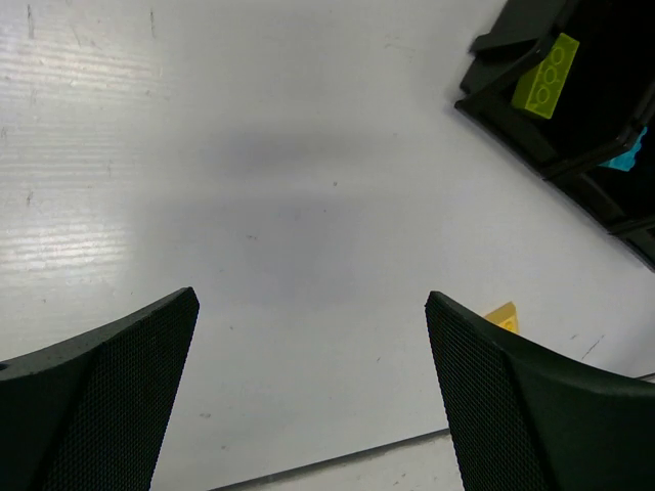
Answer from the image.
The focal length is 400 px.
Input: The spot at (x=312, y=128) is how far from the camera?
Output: 11.7 in.
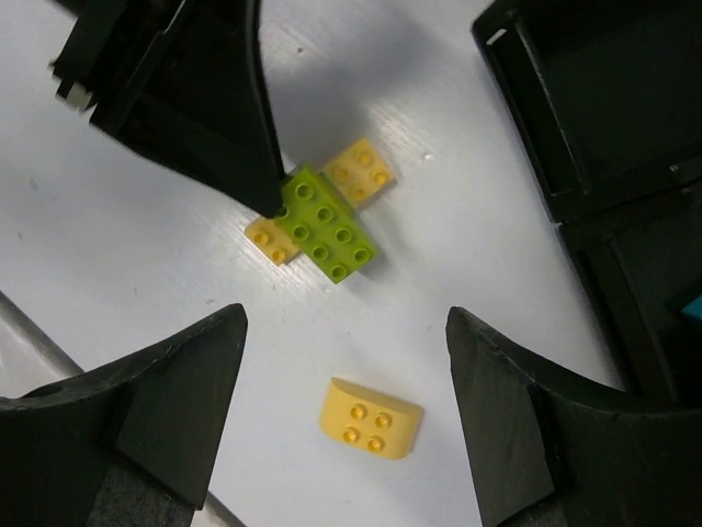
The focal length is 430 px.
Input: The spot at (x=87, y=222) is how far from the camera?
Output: 12.3 in.
